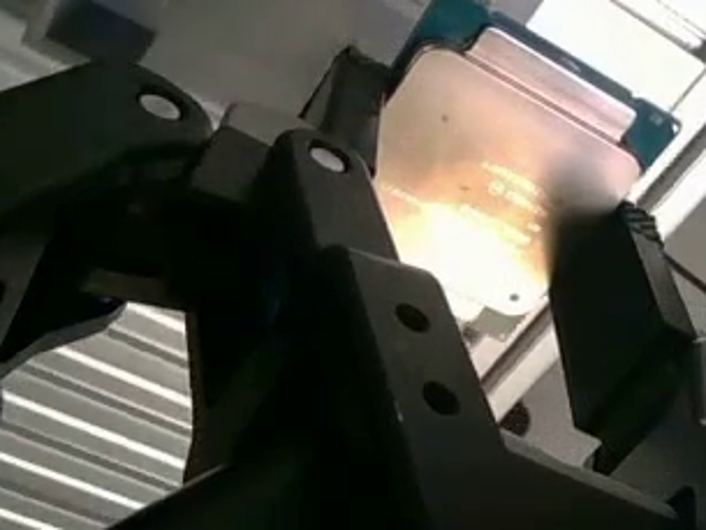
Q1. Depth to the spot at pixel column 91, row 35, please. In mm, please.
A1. 303 mm

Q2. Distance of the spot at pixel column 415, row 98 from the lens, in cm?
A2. 13.1 cm

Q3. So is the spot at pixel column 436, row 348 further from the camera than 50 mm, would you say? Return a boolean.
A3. true

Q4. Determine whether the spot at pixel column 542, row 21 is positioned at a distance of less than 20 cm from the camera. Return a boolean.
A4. false

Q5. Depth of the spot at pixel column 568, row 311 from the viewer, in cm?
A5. 14.3 cm

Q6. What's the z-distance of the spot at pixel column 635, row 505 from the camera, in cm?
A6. 8.7 cm

